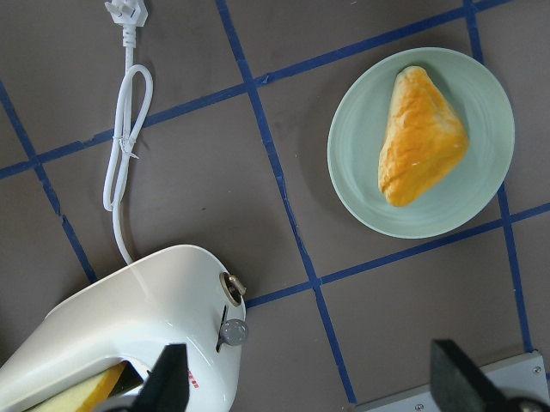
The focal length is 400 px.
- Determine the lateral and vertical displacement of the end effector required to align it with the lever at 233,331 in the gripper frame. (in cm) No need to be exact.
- left by 5 centimeters, then down by 7 centimeters
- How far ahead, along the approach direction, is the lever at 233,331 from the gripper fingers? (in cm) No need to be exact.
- 17 centimeters
